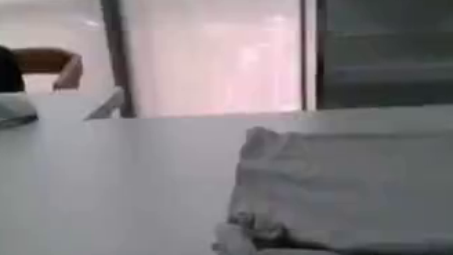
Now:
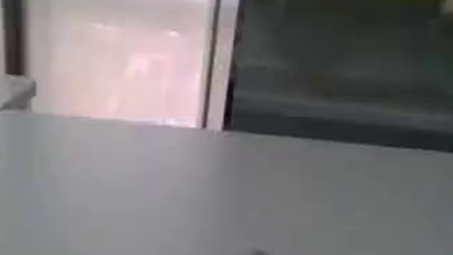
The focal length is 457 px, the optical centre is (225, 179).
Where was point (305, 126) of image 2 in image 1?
[417, 92]
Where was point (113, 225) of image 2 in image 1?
[171, 221]
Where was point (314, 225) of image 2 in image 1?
[390, 203]
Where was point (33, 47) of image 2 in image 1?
[136, 57]
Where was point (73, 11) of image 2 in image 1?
[167, 16]
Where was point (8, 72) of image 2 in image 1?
[117, 83]
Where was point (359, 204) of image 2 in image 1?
[452, 174]
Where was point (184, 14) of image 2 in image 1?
out of view
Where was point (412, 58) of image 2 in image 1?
out of view
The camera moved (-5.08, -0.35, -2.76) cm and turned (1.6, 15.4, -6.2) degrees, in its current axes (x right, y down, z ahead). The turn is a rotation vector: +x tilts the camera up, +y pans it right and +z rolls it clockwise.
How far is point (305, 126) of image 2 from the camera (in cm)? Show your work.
Match in image 1: (417, 92)
Lens distortion: small
With the camera's turn undone = (417, 92) rotated by (-1.6, -15.4, 6.2) degrees = (291, 124)
Shift in x = 291 − 305 = -14 px
Pixels from centre = 291 − 225 = 66 px
Depth = (focal length × move right − pixels from centre × move ahead) ÷ shift = (457 × (-5.08) − 66 × (-2.76)) ÷ (-14) = (-2321.56 − (-182.16)) ÷ (-14) = -2139.4 ÷ (-14) = 152.8 cm
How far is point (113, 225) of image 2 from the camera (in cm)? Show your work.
Match in image 1: (171, 221)
Lens distortion: small
With the camera's turn undone = (171, 221) rotated by (-1.6, -15.4, 6.2) degrees = (33, 224)
Shift in x = 33 − 113 = -80 px
Pixels from centre = 33 − 225 = -192 px
Depth = (focal length × move right − pixels from centre × move ahead) ÷ shift = (457 × (-5.08) − (-192) × (-2.76)) ÷ (-80) = (-2321.56 − 529.92) ÷ (-80) = -2851.48 ÷ (-80) = 35.6 cm
